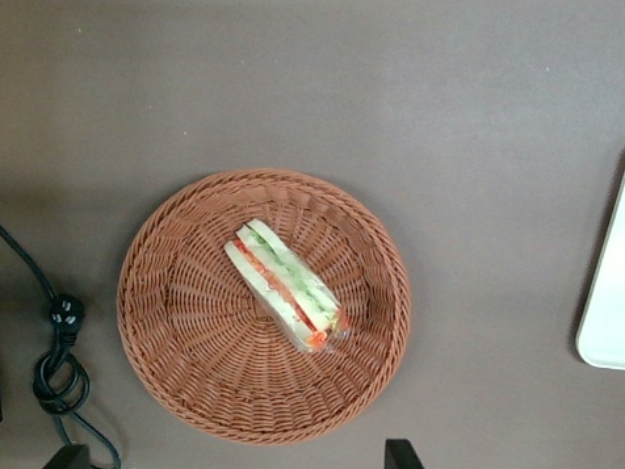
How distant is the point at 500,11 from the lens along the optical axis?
51.3 cm

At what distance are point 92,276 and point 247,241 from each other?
0.603ft

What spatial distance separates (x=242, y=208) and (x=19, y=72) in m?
0.254

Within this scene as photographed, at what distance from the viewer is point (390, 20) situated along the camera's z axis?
511mm

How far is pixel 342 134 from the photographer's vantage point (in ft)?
1.736

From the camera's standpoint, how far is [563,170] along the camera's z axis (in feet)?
1.784

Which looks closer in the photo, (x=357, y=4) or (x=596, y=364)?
(x=357, y=4)

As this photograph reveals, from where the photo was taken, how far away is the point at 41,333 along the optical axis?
55.6cm

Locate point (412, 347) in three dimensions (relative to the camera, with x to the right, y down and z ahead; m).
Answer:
(0.115, 0.129, 0.575)

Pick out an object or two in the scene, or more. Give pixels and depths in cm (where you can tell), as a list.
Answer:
- black cable (63, 375)
- sandwich (286, 285): 45.4 cm

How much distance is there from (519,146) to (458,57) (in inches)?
4.38

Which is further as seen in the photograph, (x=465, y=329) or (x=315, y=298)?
(x=465, y=329)

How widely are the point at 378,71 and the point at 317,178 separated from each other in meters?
0.130

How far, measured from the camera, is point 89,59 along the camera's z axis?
20.01 inches

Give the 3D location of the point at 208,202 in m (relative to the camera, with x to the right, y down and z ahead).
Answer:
(-0.102, -0.030, 0.502)

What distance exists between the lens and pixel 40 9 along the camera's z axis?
0.499 metres

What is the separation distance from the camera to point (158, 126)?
1.711 feet

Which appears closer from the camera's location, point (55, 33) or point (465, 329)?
point (55, 33)
